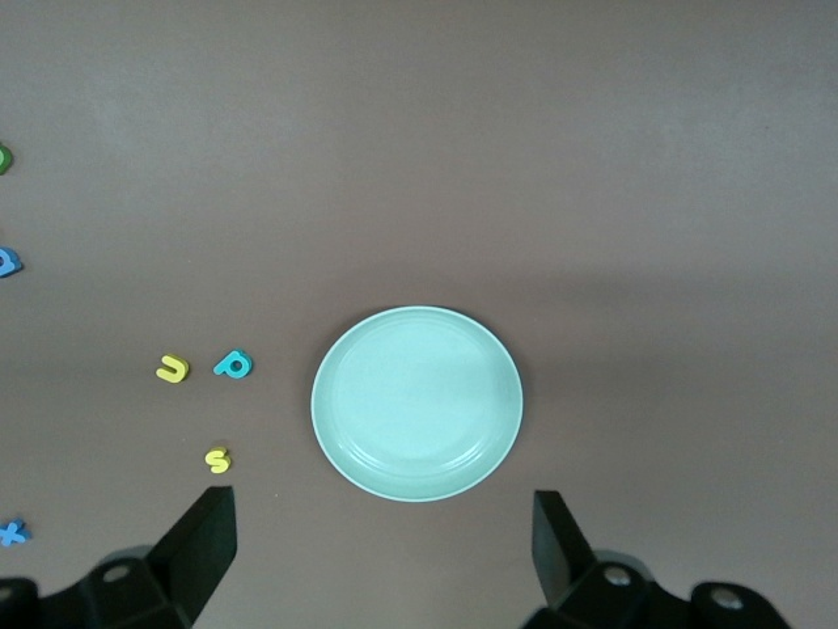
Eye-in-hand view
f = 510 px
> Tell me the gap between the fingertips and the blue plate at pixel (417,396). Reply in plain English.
About 33.1 cm straight-line.
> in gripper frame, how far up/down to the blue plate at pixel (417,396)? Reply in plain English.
Move the gripper 5.6 cm down.
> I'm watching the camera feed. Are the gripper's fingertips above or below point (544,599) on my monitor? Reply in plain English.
In the image, the gripper's fingertips are above point (544,599).
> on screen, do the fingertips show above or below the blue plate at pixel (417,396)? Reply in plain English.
The fingertips appear below the blue plate at pixel (417,396) in the picture.
